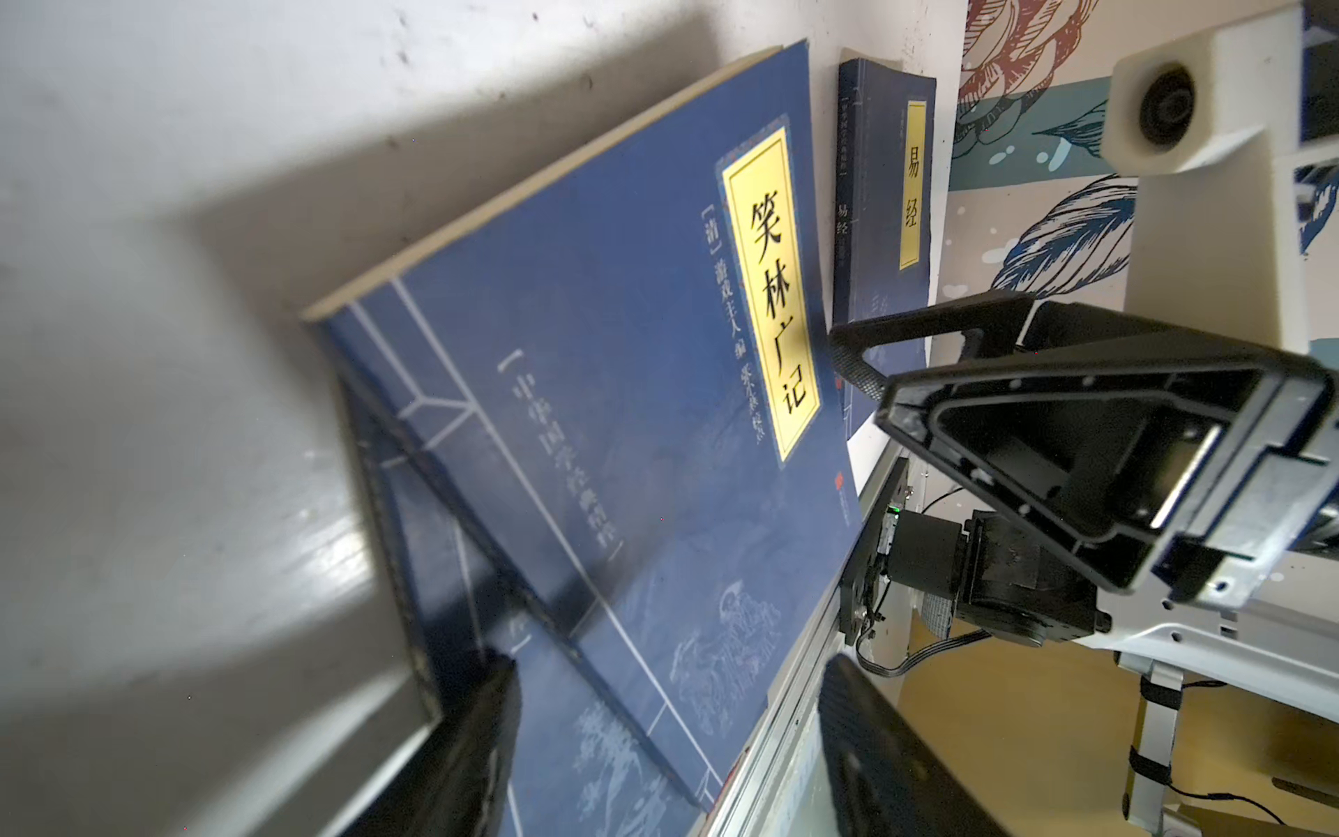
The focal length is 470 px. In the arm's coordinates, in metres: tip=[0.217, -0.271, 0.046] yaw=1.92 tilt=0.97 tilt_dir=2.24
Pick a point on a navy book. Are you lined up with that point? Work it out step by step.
Navy book: at (588, 786)
Going straight down, the gripper lands at: (589, 639)
Error right in the picture: about 0.005 m
Error up in the picture: about -0.047 m
Picture right, in the arm's axes = (cos(yaw), sin(yaw)) = (cos(1.92), sin(1.92)) = (-0.342, 0.940)
Picture up, in the arm's axes = (-sin(yaw), cos(yaw)) = (-0.940, -0.342)
Move = error right * picture right + error up * picture up = 0.005 * (-0.342, 0.940) + (-0.047) * (-0.940, -0.342) = (0.042, 0.021) m
New position = tip + move = (0.217, -0.271) + (0.042, 0.021) = (0.259, -0.250) m
Length of the move = sqrt(0.042^2 + 0.021^2) = 0.047 m
Lined up (within 0.02 m)? 0.047 >= 0.02, so no
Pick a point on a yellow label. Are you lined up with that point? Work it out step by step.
Yellow label: at (760, 199)
Going straight down, the gripper lands at: (589, 639)
Error right in the picture: about 0.057 m
Error up in the picture: about 0.094 m
Picture right, in the arm's axes = (cos(yaw), sin(yaw)) = (cos(1.92), sin(1.92)) = (-0.342, 0.940)
Picture up, in the arm's axes = (-sin(yaw), cos(yaw)) = (-0.940, -0.342)
Move = error right * picture right + error up * picture up = 0.057 * (-0.342, 0.940) + 0.094 * (-0.940, -0.342) = (-0.108, 0.021) m
New position = tip + move = (0.217, -0.271) + (-0.108, 0.021) = (0.109, -0.250) m
Length of the move = sqrt((-0.108)^2 + 0.021^2) = 0.110 m
Lined up (within 0.02 m)? 0.110 >= 0.02, so no
